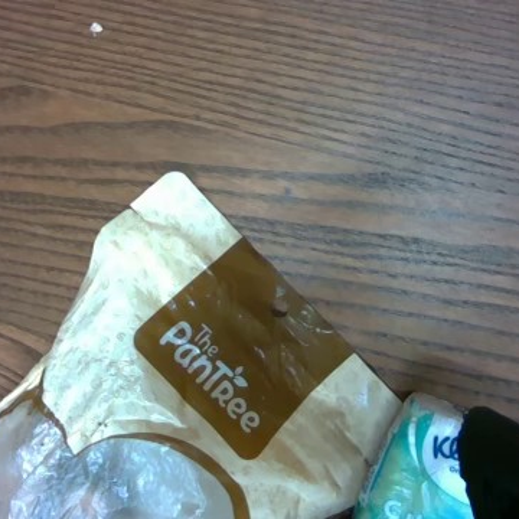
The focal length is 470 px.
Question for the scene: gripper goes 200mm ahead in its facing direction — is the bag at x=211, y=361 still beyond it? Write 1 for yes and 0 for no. 0
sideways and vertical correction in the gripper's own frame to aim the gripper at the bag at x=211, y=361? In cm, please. 1.0cm left / 4.6cm down
